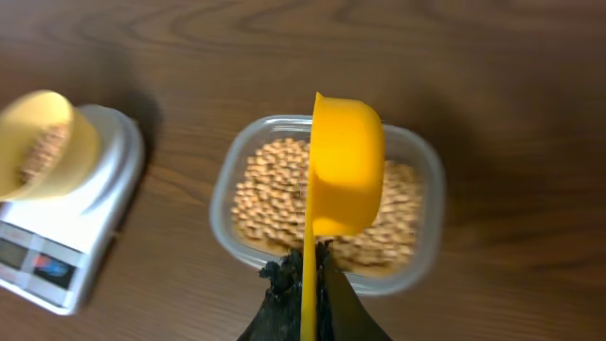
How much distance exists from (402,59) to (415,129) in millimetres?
87

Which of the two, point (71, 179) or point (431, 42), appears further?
point (431, 42)

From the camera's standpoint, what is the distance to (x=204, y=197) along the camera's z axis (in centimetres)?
32.3

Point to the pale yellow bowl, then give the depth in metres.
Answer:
(39,142), 0.346 metres

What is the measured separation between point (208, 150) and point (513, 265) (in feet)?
1.00

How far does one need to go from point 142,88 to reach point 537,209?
458mm

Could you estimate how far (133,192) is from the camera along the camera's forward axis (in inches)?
13.71

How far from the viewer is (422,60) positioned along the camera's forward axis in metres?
0.32

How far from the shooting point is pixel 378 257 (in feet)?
0.70

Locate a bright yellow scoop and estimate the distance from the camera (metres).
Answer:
[346,166], 0.111 metres

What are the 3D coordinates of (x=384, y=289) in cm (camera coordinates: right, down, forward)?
(5.2, 7.3, 18.6)

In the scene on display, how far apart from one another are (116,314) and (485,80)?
42.7cm

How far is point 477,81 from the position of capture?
299mm

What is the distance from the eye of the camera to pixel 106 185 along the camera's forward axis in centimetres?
31.9

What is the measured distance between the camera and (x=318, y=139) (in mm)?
110

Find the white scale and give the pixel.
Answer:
(65, 247)

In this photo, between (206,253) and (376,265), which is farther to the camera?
(206,253)

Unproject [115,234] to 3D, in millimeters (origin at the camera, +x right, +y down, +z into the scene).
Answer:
(-200, 71, 332)

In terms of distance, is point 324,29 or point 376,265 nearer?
point 376,265

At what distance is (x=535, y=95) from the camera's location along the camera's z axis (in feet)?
0.93
